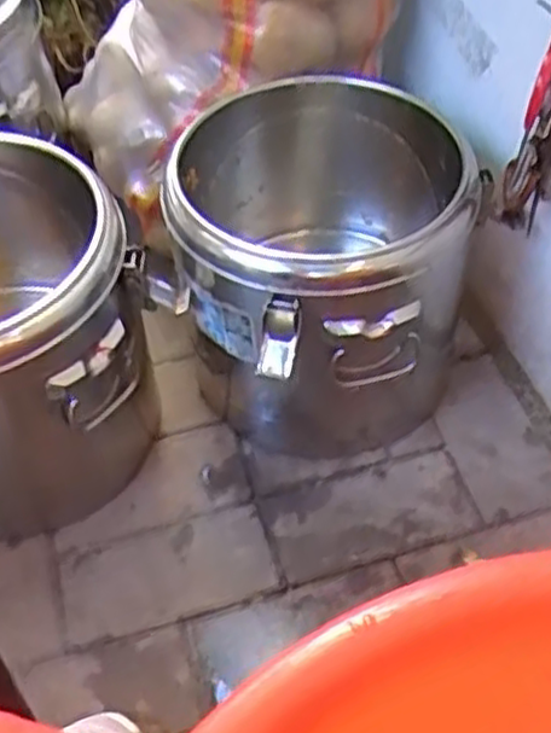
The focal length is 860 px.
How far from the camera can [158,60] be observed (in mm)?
976

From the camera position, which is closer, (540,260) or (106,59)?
(540,260)

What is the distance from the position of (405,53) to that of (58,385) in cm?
55.7

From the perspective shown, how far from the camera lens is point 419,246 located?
70.1 centimetres

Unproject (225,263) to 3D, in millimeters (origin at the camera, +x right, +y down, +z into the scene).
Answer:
(-43, -89, 751)

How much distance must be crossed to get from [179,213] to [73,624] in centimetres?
38.3

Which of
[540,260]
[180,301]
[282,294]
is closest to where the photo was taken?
[282,294]

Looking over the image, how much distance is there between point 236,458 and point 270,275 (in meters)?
0.23

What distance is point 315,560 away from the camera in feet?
2.63

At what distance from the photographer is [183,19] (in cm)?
93.0

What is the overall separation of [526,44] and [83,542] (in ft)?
2.22

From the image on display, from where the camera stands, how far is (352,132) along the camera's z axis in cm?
88.2

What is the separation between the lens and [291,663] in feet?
1.39

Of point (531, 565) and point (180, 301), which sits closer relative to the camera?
point (531, 565)

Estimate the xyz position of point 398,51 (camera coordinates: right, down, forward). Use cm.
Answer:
(13.8, -35.3, 96.5)

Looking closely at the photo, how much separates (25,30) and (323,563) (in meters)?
0.66

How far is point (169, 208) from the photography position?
0.80 metres

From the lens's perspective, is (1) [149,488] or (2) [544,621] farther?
(1) [149,488]

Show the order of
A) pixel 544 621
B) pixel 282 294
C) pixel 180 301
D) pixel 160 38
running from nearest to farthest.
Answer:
1. pixel 544 621
2. pixel 282 294
3. pixel 180 301
4. pixel 160 38

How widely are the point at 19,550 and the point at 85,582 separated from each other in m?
0.07

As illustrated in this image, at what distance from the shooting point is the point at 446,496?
33.54 inches

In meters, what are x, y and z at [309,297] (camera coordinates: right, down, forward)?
(0.028, -0.056, 0.705)

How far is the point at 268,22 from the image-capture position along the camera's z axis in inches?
34.09
